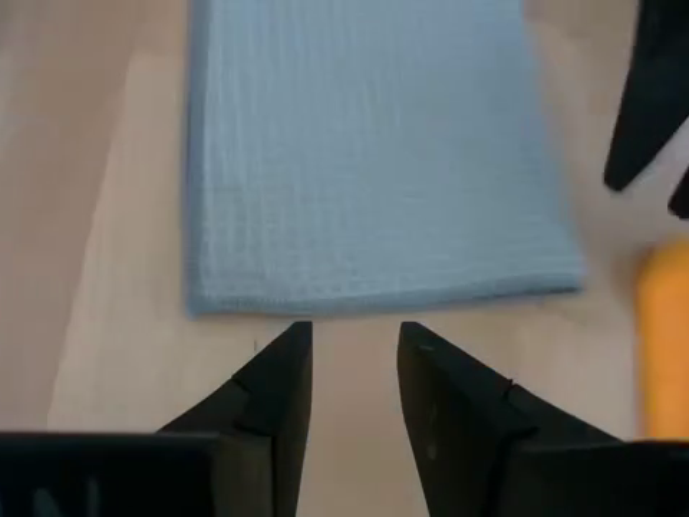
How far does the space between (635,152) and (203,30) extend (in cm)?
19.6

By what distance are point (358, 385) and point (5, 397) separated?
0.440 feet

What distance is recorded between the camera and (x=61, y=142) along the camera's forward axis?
0.641 feet

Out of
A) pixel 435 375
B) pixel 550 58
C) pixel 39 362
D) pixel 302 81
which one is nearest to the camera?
pixel 435 375

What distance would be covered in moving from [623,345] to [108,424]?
220mm

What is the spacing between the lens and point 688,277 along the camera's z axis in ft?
0.710

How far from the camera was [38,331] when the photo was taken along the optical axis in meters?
0.172

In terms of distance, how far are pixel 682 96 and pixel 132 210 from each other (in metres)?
0.207

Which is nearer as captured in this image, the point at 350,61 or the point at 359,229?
the point at 359,229

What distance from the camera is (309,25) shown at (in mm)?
236

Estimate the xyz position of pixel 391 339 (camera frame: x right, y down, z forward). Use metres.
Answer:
(0.019, 0.034, 0.197)

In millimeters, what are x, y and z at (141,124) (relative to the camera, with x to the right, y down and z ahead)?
(-92, -61, 205)

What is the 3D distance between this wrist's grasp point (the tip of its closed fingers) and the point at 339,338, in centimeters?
8.4

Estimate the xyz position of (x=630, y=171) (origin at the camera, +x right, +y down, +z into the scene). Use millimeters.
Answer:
(105, -32, 177)

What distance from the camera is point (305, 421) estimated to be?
3.35 inches

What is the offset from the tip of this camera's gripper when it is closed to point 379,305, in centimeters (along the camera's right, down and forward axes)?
(1.1, 0.0, 9.0)

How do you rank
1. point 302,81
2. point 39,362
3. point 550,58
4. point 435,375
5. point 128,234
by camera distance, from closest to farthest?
point 435,375
point 39,362
point 128,234
point 302,81
point 550,58

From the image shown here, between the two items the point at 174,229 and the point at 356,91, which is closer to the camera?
the point at 174,229

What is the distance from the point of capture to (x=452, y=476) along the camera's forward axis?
0.077 metres

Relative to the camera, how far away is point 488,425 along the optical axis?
6.4cm

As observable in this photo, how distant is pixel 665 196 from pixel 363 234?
0.160 m

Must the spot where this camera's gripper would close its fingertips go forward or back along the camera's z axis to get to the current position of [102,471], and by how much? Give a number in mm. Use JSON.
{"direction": "back", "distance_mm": 76}

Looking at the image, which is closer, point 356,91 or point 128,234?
point 128,234

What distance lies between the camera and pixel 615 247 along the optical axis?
230 mm

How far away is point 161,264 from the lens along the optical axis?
0.617 feet

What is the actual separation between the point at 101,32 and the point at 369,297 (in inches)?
7.05

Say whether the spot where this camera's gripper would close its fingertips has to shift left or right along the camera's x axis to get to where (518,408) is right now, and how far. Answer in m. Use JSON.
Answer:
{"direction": "right", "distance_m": 0.021}
